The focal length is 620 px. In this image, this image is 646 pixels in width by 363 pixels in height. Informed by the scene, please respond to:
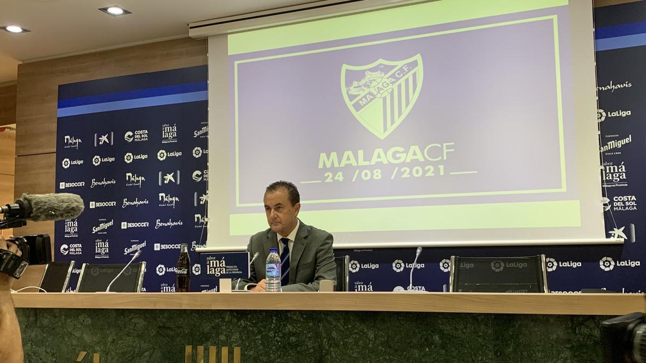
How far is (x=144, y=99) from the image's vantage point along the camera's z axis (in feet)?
18.7

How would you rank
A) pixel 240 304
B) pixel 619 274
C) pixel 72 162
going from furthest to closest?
pixel 72 162 > pixel 619 274 > pixel 240 304

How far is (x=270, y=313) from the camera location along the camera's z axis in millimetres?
2287

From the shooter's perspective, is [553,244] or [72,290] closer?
[553,244]

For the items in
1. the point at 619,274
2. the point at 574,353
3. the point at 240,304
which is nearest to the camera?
the point at 574,353

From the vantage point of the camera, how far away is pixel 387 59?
473 cm

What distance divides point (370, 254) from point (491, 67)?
1636 millimetres

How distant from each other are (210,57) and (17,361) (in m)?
4.14

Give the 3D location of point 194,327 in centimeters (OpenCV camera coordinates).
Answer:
(-50, 57, 241)

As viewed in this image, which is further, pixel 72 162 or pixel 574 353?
pixel 72 162

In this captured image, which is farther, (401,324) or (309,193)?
(309,193)

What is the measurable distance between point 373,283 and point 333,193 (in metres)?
0.75

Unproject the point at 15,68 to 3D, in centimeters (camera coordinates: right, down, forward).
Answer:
(-330, -121, 663)

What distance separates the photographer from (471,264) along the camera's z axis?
3.21 m

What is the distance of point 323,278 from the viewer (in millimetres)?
3383

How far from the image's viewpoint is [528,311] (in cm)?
188

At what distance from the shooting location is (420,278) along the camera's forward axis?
456 cm

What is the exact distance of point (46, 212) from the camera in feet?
5.22

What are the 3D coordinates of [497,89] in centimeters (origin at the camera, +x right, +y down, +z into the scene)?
(124, -65, 438)

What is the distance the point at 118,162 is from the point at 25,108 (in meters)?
1.30

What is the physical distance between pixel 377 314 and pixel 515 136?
258 centimetres

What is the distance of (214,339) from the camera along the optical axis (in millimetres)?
2363

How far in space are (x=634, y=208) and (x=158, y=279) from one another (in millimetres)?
3840
